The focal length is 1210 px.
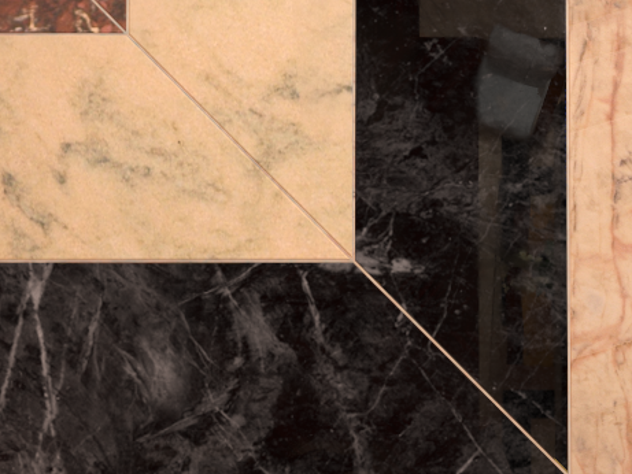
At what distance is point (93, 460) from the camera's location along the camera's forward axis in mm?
1312

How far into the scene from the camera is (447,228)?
51.0 inches

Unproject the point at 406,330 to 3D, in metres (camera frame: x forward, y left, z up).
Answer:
(1.29, -0.10, -0.10)

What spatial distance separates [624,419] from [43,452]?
619 millimetres

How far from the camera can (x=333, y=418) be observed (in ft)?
4.24

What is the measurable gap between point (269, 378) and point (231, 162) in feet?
0.77

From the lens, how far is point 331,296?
1301 millimetres

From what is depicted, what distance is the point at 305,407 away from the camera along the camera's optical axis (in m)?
1.30

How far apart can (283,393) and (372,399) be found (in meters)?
0.10

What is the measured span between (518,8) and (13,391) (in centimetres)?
68

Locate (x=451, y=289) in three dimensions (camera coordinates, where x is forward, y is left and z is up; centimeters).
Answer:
(129, -15, -6)

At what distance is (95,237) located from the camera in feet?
4.35

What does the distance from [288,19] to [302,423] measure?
0.43 m

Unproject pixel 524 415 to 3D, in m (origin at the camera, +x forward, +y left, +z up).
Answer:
(1.28, -0.22, -0.19)

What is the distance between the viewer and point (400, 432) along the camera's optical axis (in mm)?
1287

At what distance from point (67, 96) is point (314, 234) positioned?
1.00ft

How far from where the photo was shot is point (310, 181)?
131cm

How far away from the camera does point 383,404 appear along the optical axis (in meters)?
1.29
